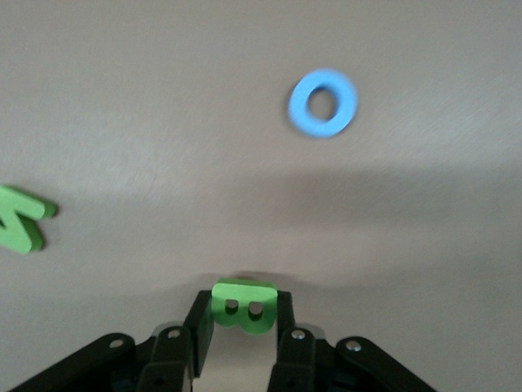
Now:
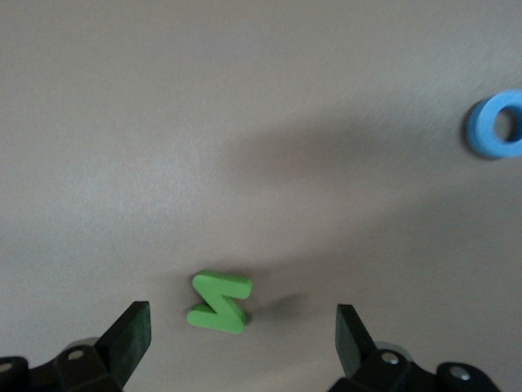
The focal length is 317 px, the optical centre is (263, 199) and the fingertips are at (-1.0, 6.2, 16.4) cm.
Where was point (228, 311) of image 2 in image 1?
[19, 229]
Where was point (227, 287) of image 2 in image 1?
[24, 204]
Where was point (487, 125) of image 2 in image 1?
[301, 104]
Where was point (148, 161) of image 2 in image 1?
out of view
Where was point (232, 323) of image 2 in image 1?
[21, 242]
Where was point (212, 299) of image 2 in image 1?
[4, 213]
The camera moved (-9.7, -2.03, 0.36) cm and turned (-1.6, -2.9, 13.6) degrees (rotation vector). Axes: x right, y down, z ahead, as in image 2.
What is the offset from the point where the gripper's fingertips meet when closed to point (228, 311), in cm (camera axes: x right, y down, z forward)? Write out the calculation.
Same point in image 1: (19, 229)
Lens distortion: small
With the camera's turn undone = (19, 229) rotated by (1.6, 2.9, -13.6) degrees = (57, 272)
Parallax in x = 57 - 228 = -171 px
Pixels from centre = 57 - 263 = -206 px
Depth = (focal length · move right - pixels from centre · move ahead) / parallax = (317 · (-9.7) - (-206) · 0.36) / (-171) = (-3074.9 - (-74.16)) / (-171) = -3000.74 / (-171) = 17.5 cm
Right of the camera = (x - centre x) · depth / focal length = (228 - 263) · 17.5 / 317 = -1.9 cm
Down from the camera = (y - centre y) · depth / focal length = (311 - 199) · 17.5 / 317 = 6.2 cm
From the fingertips = (right, down, depth) - fingertips = (-1.9, 6.2, 17.5) - (-1.0, 6.2, 16.4) = (-0.9, 0.0, 1.1) cm
Is that point where the fingertips would close? maybe
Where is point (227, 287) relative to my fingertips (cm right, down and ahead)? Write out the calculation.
Same point in image 1: (24, 204)
Lens distortion: small
With the camera's turn undone = (24, 204) rotated by (1.6, 2.9, -13.6) degrees = (55, 247)
Parallax in x = 55 - 227 = -172 px
Pixels from centre = 55 - 263 = -208 px
Depth = (focal length · move right - pixels from centre · move ahead) / parallax = (317 · (-9.7) - (-208) · 0.36) / (-172) = (-3074.9 - (-74.88)) / (-172) = -3000.02 / (-172) = 17.4 cm
Right of the camera = (x - centre x) · depth / focal length = (227 - 263) · 17.4 / 317 = -2.0 cm
Down from the camera = (y - centre y) · depth / focal length = (287 - 199) · 17.4 / 317 = 4.8 cm
From the fingertips = (right, down, depth) - fingertips = (-2.0, 4.8, 17.4) - (-1.0, 6.2, 16.4) = (-1.0, -1.4, 1.0) cm
Is that point where the fingertips would close? maybe
